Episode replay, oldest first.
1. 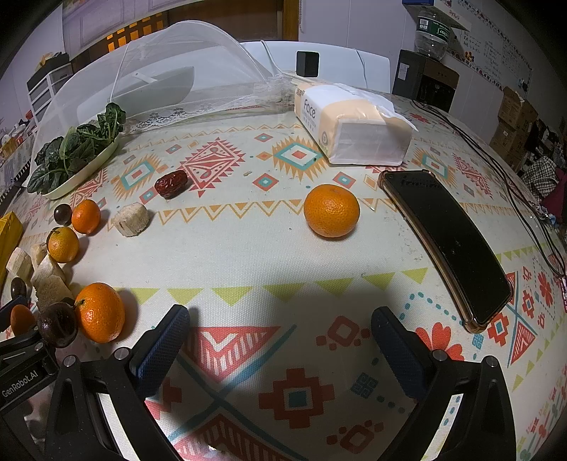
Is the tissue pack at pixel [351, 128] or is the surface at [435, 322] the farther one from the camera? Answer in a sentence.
Comparing how far the tissue pack at pixel [351, 128] and the surface at [435, 322] are from the camera, the farther is the tissue pack at pixel [351, 128].

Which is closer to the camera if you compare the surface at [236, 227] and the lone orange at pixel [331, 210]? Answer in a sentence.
Comparing the surface at [236, 227] and the lone orange at pixel [331, 210], the smaller distance from the camera belongs to the lone orange at pixel [331, 210].

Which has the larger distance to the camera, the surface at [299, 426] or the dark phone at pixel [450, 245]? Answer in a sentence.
Comparing the surface at [299, 426] with the dark phone at pixel [450, 245], the object at greater depth is the dark phone at pixel [450, 245].

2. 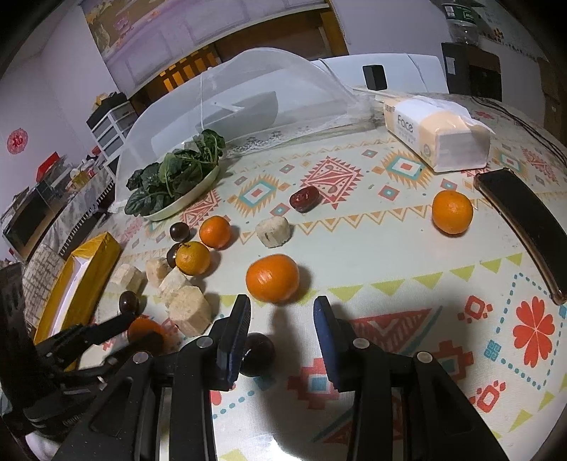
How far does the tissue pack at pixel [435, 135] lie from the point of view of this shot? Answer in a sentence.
From the look of it, the tissue pack at pixel [435, 135] is 150 mm from the camera.

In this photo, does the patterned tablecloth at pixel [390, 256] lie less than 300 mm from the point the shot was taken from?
Yes

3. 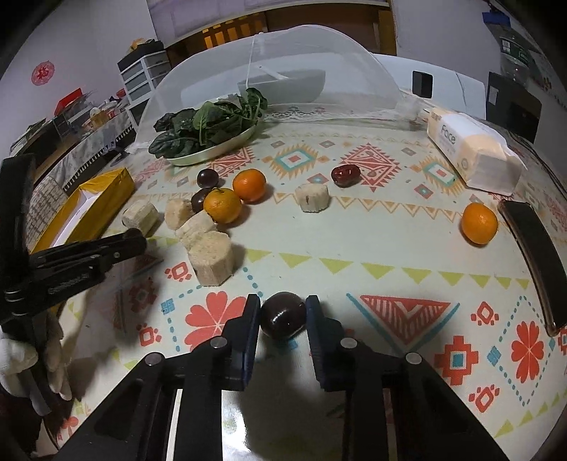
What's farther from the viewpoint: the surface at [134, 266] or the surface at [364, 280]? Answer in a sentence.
Comparing the surface at [364, 280] and the surface at [134, 266], the more distant object is the surface at [134, 266].

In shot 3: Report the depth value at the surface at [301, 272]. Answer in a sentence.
Measured from the camera, the surface at [301, 272] is 150 mm away.

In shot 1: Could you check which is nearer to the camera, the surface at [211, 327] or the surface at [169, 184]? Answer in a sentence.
Of the surface at [211, 327] and the surface at [169, 184], the lower depth value goes to the surface at [211, 327].

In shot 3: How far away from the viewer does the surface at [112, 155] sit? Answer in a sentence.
The surface at [112, 155] has a depth from the camera of 1345 mm.

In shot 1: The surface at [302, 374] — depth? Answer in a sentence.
Looking through the camera, the surface at [302, 374] is about 95 mm away.

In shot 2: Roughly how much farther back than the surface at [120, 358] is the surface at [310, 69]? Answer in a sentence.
The depth of the surface at [310, 69] exceeds that of the surface at [120, 358] by 172 mm.

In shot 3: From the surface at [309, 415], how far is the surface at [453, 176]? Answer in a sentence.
The Euclidean distance from the surface at [309, 415] to the surface at [453, 176] measures 276 mm.

